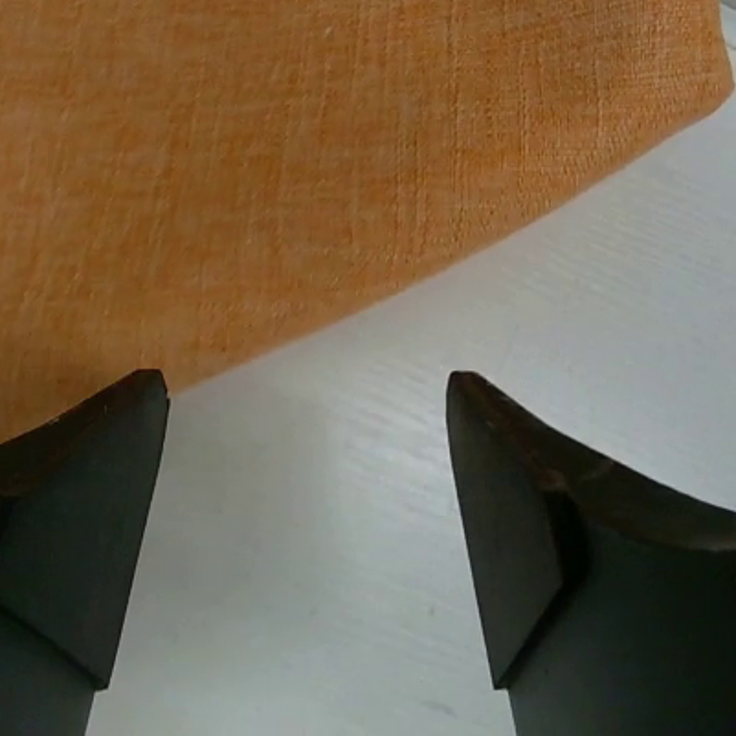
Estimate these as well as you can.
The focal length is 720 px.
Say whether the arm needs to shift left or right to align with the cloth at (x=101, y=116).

left

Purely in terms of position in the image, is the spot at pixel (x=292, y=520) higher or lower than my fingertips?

lower

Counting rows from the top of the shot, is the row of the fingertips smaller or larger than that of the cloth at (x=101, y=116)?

larger

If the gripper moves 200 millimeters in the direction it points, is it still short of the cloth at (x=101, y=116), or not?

no

